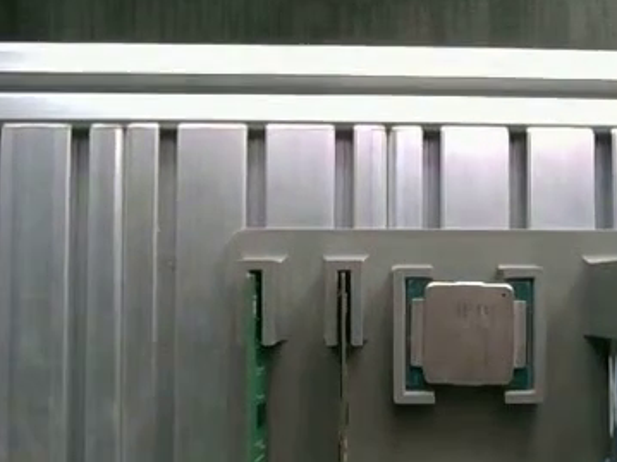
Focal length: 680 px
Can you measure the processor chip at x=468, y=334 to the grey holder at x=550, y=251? Roughly 0.056 m in a straight line.
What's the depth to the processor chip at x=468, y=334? The camera is 0.278 m from the processor chip at x=468, y=334.
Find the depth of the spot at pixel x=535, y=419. It's about 0.287 m away.
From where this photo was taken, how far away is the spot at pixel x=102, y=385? Somewhere near 0.309 m.
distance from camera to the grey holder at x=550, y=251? Around 0.294 m.
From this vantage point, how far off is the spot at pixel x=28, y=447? Somewhere near 0.308 m.
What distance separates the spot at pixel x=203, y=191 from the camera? I'd estimate 0.312 m.
